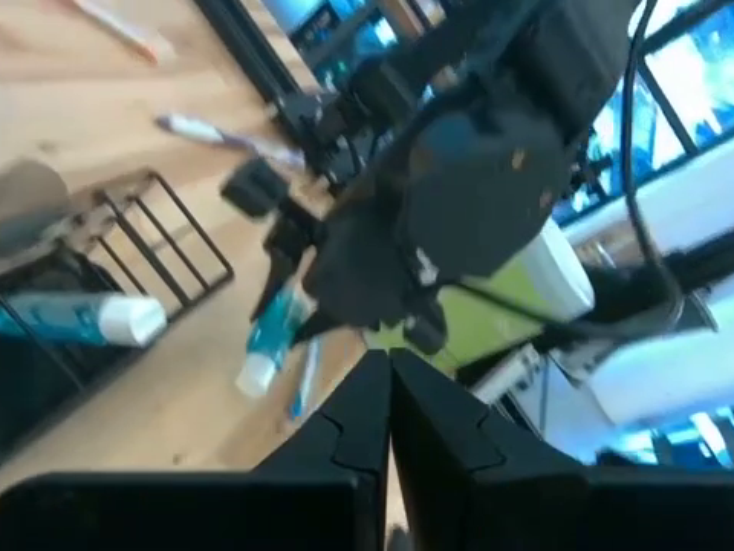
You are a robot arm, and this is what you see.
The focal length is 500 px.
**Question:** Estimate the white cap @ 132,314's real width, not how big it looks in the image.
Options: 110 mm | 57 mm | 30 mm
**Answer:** 30 mm

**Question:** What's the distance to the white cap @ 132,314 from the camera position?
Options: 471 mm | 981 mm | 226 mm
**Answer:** 226 mm

